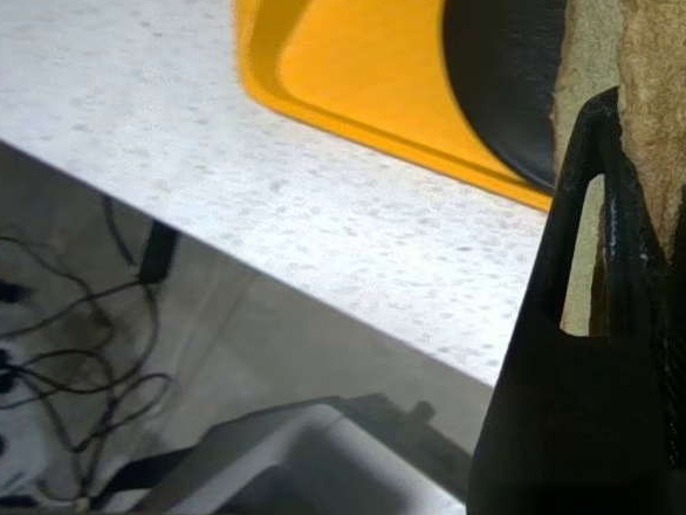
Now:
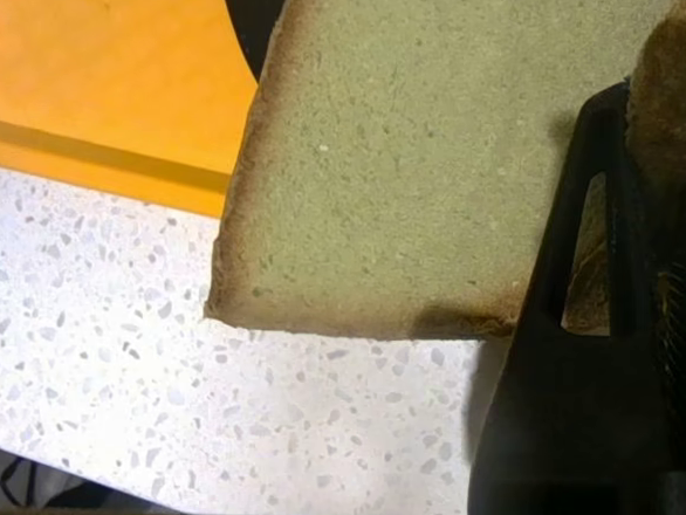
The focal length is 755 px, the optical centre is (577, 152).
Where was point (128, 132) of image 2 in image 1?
[369, 115]
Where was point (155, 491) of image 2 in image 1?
[352, 308]
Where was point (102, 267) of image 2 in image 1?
[342, 185]
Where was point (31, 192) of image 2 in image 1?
[310, 140]
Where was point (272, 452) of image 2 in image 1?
[420, 296]
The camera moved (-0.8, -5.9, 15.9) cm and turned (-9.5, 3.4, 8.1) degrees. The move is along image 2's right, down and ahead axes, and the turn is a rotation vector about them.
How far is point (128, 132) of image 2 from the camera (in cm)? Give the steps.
Match in image 1: (369, 115)
Lens distortion: small
With the camera's turn undone = (369, 115) rotated by (9.5, -3.4, -8.1) degrees = (303, 20)
Shift in x = 303 - 128 = 175 px
Pixels from centre = 303 - 577 = -274 px
Depth = (focal length * move right - pixels from centre * move ahead) / shift = (755 * (-0.8) - (-274) * 15.9) / 175 = (-604 - (-4356.6)) / 175 = 3752.6 / 175 = 21.4 cm
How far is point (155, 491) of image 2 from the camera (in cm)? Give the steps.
Match in image 1: (352, 308)
Lens distortion: small
With the camera's turn undone = (352, 308) rotated by (9.5, -3.4, -8.1) degrees = (324, 216)
Shift in y = 216 - 491 = -275 px
Pixels from centre = 216 - 152 = 64 px
Depth = (focal length * move down - pixels from centre * move ahead) / shift = (755 * (-5.9) - 64 * 15.9) / (-275) = (-4454.5 - 1017.6) / (-275) = -5472.1 / (-275) = 19.9 cm
